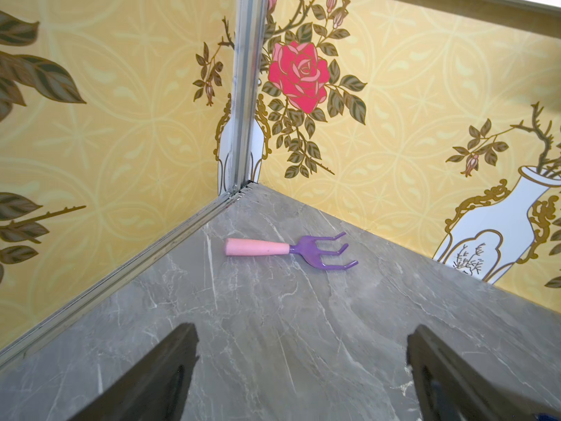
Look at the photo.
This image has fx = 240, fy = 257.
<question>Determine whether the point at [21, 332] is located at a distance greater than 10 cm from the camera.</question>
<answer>Yes</answer>
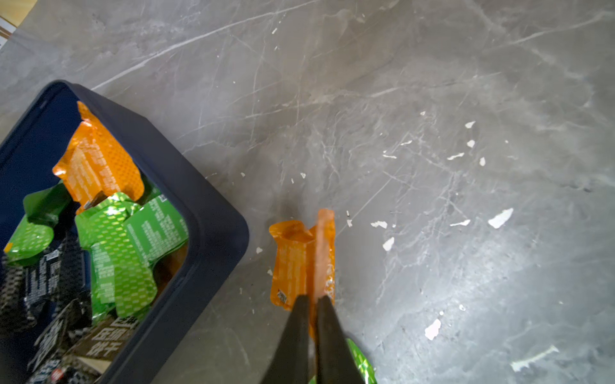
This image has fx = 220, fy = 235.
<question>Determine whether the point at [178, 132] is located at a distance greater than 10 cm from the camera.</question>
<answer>Yes</answer>
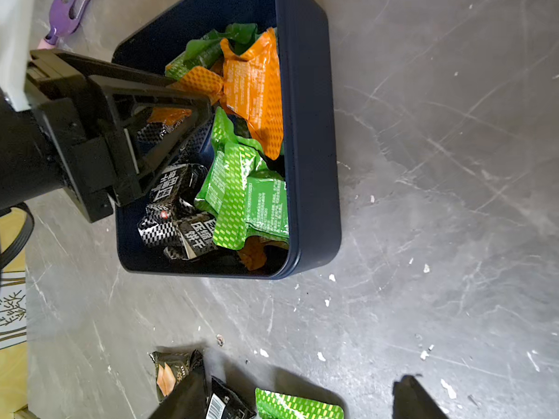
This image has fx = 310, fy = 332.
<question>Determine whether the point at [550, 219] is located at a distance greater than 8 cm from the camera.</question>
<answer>Yes</answer>
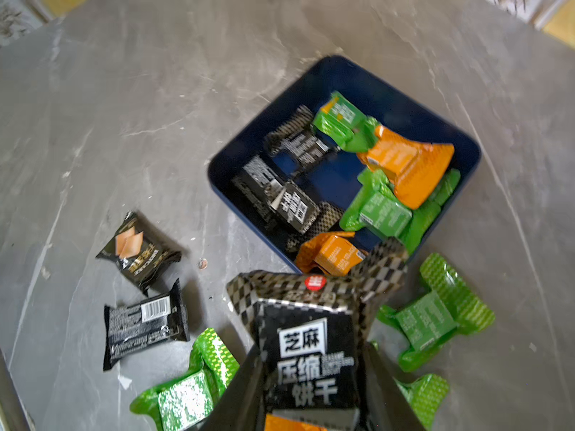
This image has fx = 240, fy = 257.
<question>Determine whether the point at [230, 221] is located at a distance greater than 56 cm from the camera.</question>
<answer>No</answer>
